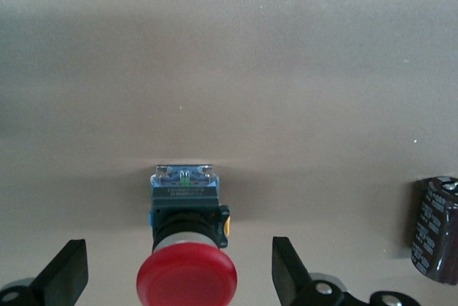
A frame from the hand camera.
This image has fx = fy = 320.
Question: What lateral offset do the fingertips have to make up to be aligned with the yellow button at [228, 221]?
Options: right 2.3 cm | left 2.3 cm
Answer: right 2.3 cm

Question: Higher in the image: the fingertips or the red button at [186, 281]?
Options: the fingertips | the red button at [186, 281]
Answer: the fingertips

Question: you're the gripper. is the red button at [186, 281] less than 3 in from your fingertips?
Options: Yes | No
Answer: Yes

